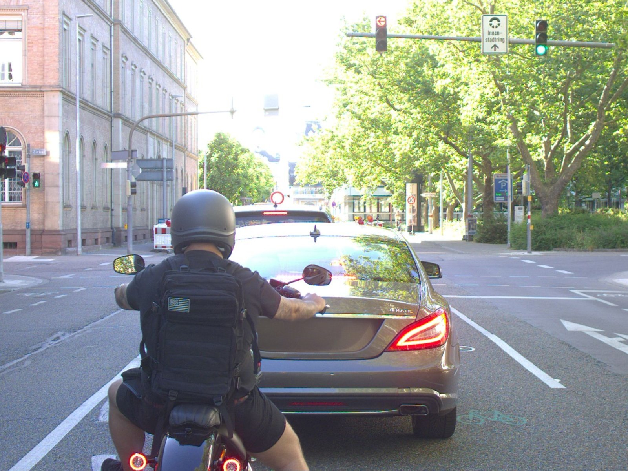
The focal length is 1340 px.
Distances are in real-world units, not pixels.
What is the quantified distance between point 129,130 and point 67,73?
1251 centimetres

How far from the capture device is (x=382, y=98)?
247 feet

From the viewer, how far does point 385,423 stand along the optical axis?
8.06 m

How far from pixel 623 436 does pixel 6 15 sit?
4234 cm

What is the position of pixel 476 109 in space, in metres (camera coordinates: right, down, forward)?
(7.17, -5.53, 59.40)

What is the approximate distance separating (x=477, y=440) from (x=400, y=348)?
1790mm

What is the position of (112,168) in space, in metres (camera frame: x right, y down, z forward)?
(-8.61, -2.85, 57.60)

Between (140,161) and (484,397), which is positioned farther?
(140,161)

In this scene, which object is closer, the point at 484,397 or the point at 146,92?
the point at 484,397

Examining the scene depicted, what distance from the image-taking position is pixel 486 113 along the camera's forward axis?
188ft

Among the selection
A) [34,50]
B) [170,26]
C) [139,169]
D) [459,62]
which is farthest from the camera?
[170,26]

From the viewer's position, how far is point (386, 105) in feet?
252

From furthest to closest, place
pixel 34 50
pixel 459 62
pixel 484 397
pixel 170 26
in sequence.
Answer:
pixel 170 26
pixel 459 62
pixel 34 50
pixel 484 397

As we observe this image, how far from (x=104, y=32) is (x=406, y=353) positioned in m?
49.3

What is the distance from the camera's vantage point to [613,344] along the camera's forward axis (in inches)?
629

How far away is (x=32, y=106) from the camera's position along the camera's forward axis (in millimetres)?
48427

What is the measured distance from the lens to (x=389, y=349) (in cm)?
794

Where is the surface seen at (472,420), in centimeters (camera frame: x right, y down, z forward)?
(115, 133, 974)

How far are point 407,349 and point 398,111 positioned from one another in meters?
69.5

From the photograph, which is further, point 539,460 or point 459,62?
point 459,62

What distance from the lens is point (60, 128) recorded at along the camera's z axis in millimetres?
48345

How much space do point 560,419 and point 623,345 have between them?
6.16 metres

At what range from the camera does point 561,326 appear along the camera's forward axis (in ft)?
60.8
